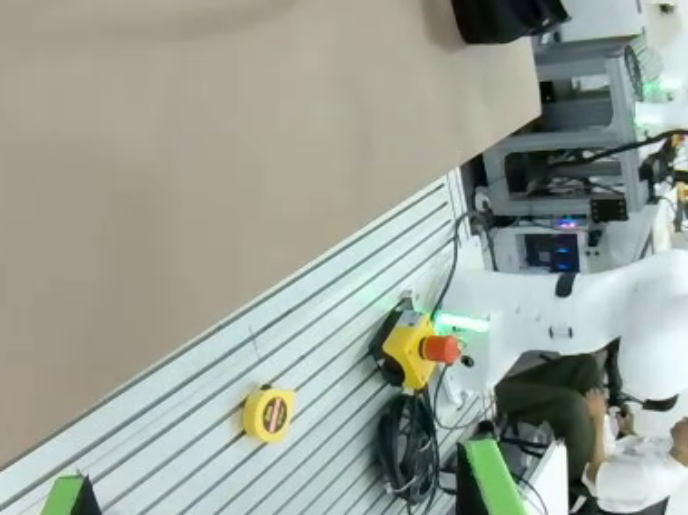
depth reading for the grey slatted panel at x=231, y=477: 67 cm
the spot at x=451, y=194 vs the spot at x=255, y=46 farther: The spot at x=451, y=194
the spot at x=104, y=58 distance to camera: 38 cm
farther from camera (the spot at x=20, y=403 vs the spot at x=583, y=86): The spot at x=583, y=86
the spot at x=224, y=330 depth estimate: 66 cm
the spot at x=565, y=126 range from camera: 277 cm
